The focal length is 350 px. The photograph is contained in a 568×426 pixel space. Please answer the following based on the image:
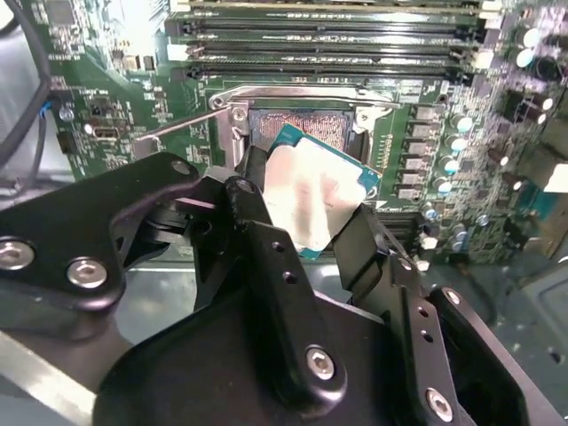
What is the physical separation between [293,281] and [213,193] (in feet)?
0.158

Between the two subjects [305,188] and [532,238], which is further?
[532,238]

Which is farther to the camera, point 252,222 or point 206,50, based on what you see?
point 206,50

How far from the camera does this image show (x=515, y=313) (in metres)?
0.217

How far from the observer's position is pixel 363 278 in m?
0.128

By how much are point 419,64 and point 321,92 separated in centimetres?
5.4

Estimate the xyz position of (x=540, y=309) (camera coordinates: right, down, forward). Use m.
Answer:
(0.148, 0.057, 0.200)

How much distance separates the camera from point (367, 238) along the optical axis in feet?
0.443

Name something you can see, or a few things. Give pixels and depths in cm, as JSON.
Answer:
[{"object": "cpu", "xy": [316, 200], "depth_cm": 14.0}]

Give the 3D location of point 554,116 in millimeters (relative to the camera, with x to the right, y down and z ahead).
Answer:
(157, -55, 200)

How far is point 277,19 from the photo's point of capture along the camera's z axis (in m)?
0.173

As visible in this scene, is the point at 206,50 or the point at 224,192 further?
the point at 206,50

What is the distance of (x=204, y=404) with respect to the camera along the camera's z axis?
0.179ft

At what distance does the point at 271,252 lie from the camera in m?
0.083

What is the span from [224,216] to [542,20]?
0.625 feet

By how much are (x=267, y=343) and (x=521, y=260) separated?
25.4cm

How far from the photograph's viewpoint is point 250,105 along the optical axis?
197mm

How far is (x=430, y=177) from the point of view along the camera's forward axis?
22.6cm
